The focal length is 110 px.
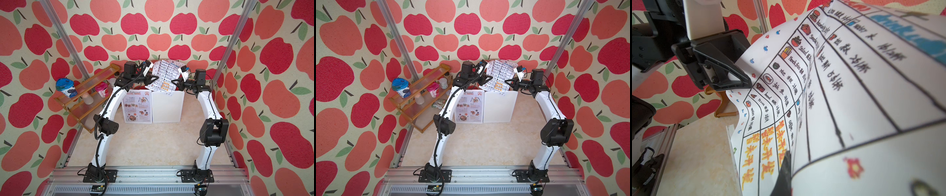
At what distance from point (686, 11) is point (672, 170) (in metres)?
0.66

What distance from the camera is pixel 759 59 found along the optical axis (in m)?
0.15

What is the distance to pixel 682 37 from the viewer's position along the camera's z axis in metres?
0.19

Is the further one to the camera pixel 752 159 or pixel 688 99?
pixel 688 99

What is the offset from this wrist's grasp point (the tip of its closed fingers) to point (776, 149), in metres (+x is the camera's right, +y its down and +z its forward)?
(-0.016, 0.007, 0.028)

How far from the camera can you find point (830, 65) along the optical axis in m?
0.07

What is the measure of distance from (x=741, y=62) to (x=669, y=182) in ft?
2.08

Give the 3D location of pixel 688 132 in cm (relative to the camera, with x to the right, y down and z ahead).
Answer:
(-58.7, 20.5, 63.8)

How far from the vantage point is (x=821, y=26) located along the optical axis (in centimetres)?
12.2

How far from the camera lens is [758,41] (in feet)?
0.50

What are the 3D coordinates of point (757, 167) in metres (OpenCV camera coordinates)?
(-0.036, 0.076, 0.123)

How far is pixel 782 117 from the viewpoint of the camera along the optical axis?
0.488ft

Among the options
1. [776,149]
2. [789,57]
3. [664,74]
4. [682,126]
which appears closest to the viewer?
[776,149]

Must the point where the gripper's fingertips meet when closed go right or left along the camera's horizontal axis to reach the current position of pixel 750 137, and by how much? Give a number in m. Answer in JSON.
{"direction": "left", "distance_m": 0.059}

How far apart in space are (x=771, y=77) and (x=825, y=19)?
9.0 cm

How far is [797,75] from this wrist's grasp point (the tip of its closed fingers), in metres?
0.09

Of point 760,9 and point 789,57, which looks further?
point 760,9

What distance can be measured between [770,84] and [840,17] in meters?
0.11

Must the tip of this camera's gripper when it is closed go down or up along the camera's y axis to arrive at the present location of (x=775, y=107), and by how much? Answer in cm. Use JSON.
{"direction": "up", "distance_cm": 3.3}

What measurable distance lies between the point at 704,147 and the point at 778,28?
0.66 meters

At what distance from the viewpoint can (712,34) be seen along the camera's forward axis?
167 millimetres

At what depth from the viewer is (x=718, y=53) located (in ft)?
0.44

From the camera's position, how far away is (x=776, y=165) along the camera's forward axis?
0.11 metres

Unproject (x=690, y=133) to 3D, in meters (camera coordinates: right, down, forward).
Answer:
(-0.567, 0.207, 0.629)

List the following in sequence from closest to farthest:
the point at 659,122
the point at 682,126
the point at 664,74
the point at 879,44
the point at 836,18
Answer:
the point at 879,44 < the point at 836,18 < the point at 664,74 < the point at 659,122 < the point at 682,126

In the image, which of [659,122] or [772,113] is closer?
[772,113]

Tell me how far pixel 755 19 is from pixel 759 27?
4.5 centimetres
